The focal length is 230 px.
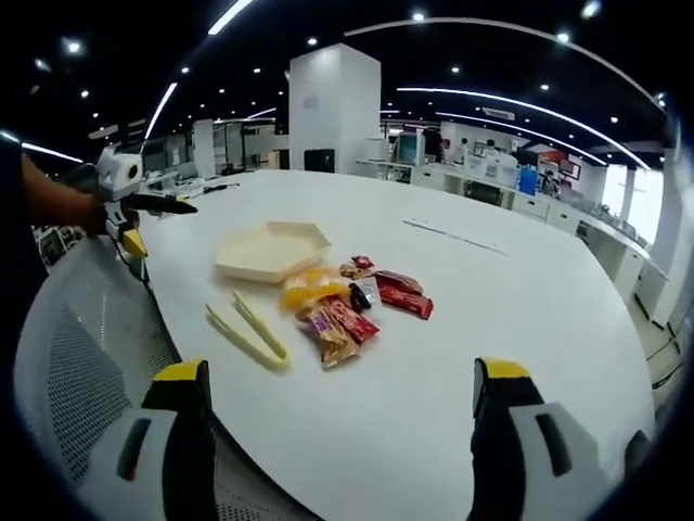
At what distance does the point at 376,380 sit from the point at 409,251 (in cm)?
29.8

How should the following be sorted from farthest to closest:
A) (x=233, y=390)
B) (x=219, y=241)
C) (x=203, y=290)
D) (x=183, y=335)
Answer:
(x=219, y=241)
(x=203, y=290)
(x=183, y=335)
(x=233, y=390)

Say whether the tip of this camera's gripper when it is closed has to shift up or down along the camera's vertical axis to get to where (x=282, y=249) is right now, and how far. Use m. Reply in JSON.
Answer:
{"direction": "up", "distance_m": 0.083}

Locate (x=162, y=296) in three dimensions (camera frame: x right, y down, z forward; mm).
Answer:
(-302, 56, 292)

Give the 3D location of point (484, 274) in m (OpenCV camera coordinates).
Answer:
(0.266, 0.020, 0.374)

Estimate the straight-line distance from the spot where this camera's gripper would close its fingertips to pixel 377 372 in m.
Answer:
0.102

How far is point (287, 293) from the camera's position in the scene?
0.291 meters

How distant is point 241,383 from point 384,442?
14.5 centimetres

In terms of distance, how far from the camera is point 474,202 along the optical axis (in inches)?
35.89

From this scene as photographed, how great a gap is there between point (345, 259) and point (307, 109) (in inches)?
131.33

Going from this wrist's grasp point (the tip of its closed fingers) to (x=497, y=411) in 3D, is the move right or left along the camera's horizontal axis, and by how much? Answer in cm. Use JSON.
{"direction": "right", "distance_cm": 4.5}

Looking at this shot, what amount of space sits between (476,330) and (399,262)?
193mm

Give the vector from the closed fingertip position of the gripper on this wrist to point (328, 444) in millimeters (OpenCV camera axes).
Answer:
(-24, 92, 16)

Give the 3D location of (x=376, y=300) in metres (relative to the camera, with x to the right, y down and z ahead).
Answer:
(0.043, 0.047, 0.291)

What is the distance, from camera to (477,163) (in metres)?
1.897

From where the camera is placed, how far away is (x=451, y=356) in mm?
222

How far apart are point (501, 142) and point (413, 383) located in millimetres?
7160

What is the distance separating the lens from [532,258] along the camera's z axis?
43.5 centimetres

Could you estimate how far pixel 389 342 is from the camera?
24.6 cm

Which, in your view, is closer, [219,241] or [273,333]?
[273,333]

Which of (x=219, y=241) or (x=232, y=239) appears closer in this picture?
(x=232, y=239)

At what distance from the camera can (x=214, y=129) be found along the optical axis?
4.900 metres

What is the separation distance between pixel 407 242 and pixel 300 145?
3250mm

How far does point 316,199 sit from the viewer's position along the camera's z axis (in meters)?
0.802

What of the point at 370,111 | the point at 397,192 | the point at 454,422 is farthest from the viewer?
the point at 370,111

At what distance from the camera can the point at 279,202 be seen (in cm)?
77.0
